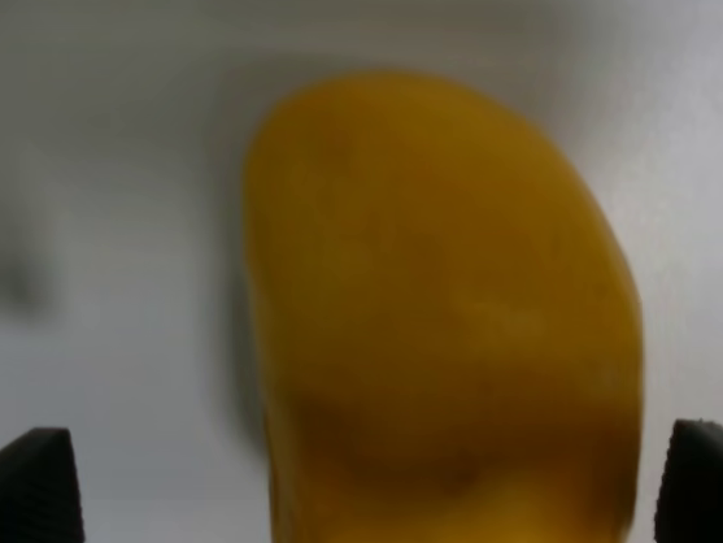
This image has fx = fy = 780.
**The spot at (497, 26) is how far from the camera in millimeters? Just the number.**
120

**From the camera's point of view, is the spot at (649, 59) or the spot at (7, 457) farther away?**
spot at (649, 59)

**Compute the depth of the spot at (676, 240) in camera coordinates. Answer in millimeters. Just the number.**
135

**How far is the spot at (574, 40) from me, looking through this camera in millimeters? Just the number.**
121

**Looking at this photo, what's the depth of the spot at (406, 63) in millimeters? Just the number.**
123

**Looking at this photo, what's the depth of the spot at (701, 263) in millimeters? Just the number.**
136

